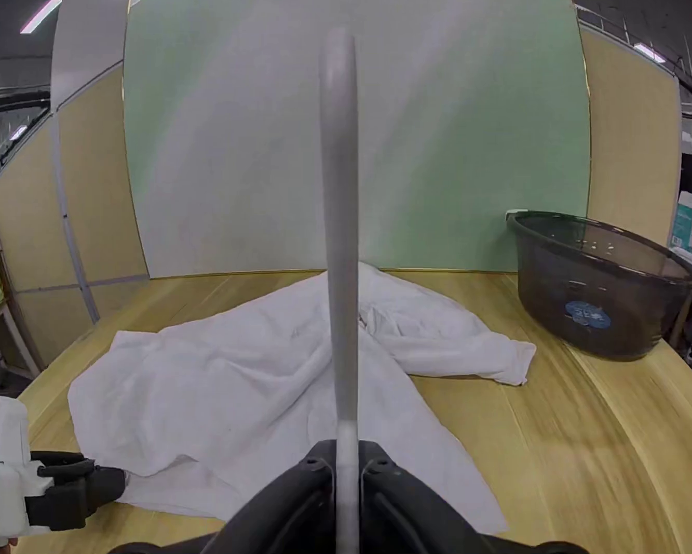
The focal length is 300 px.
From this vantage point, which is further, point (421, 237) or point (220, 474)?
point (421, 237)

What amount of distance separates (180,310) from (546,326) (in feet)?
2.230

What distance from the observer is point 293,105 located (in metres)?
0.558

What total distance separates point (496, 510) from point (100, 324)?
77.4 centimetres

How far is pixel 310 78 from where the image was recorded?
1.747ft

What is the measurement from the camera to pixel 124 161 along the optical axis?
63.1cm

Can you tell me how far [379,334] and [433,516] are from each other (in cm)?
35.1

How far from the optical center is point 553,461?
194 mm

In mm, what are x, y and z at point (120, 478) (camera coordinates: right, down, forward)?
(-224, 185, 183)

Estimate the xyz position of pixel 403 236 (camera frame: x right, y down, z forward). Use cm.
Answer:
(12.3, -8.9, 62.4)

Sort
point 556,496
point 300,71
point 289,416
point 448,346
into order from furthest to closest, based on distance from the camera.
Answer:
point 300,71 → point 448,346 → point 289,416 → point 556,496

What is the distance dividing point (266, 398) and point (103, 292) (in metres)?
0.906

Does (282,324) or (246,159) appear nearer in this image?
(282,324)

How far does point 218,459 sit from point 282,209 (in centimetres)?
52.2

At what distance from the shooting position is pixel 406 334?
40.4cm

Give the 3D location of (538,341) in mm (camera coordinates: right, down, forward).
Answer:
(290, 88, 374)

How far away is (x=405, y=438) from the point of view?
235mm

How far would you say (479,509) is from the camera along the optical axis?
16.8 centimetres

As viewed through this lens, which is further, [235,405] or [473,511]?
[235,405]

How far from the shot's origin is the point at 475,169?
552mm

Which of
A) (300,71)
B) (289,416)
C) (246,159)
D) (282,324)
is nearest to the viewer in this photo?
(289,416)

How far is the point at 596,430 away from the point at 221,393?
43.9 centimetres

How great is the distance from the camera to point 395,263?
64.7 cm
